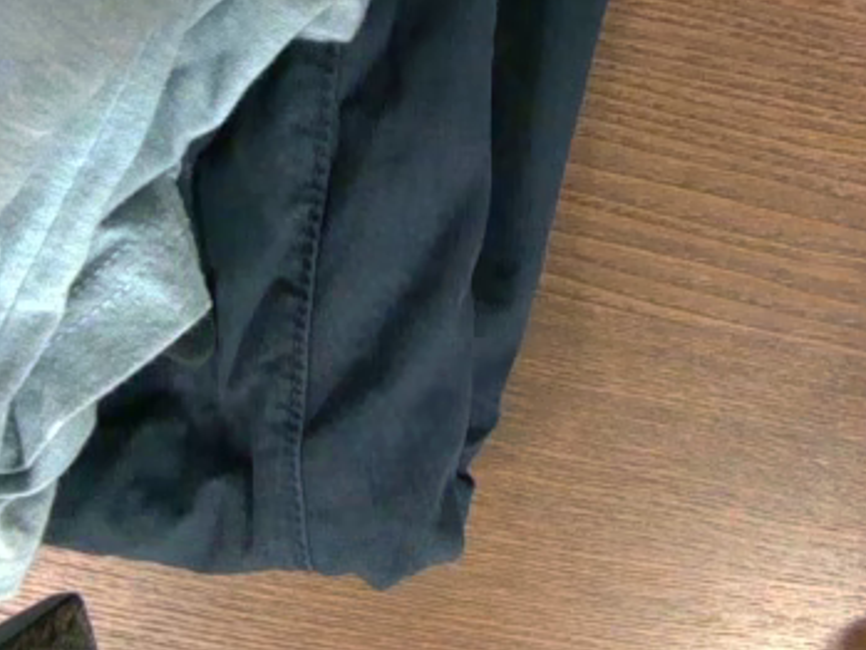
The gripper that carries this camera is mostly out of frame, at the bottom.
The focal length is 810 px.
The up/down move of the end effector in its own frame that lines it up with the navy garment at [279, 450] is 0.028 metres down.
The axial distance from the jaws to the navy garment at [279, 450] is 0.083 metres.
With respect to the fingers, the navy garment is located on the left.
